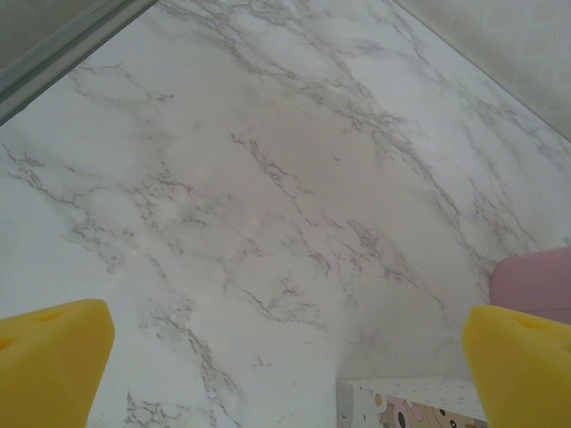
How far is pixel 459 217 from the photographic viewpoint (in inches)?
15.50

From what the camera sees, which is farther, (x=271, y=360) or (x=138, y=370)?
(x=271, y=360)

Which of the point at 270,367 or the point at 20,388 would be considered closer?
the point at 20,388

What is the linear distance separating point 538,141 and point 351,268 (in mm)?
371

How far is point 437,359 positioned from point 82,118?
1.270 feet

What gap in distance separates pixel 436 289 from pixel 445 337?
0.047 meters

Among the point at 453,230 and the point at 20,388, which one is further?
the point at 453,230

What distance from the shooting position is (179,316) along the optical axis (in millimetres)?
268

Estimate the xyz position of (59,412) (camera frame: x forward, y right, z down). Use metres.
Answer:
(0.076, -0.049, 0.044)

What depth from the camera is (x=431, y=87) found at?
446 mm

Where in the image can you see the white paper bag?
(419, 403)

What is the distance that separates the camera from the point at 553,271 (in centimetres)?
32.2

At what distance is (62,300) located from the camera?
246 millimetres

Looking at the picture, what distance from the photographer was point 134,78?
0.316m

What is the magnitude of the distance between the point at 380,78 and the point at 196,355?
1.195 feet

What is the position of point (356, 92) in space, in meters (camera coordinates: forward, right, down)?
(0.400, 0.084, -0.140)

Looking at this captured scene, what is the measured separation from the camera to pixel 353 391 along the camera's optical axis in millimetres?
269

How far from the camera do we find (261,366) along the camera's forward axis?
27.6 cm
